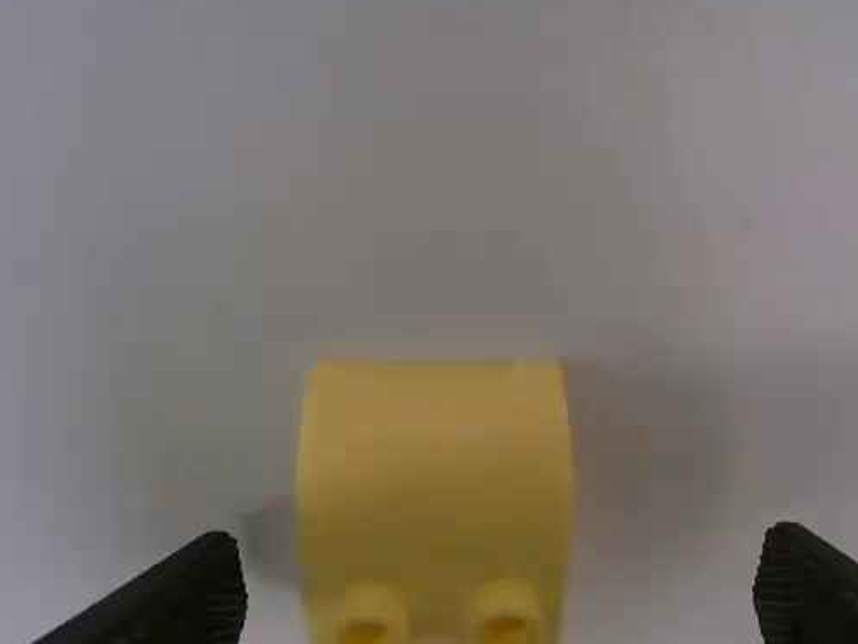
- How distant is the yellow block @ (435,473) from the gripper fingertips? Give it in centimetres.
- 2.5 cm, roughly.
